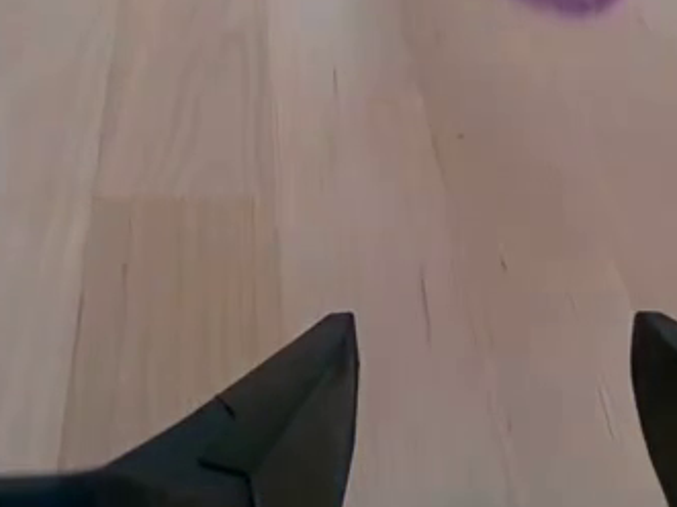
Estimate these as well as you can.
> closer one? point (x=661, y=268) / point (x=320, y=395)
Point (x=320, y=395) is in front.
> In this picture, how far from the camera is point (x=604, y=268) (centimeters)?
I'd say 18.0 centimetres.
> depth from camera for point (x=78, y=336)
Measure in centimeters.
Estimated at 16.1 centimetres.
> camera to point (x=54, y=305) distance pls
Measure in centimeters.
I'd estimate 16.5 centimetres.
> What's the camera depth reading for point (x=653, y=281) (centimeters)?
About 17.9 centimetres from the camera.
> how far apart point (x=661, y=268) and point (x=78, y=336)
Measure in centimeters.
About 15.3 centimetres apart.
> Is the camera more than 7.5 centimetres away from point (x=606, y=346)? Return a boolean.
True
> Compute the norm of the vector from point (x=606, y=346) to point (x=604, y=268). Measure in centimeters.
2.5 centimetres
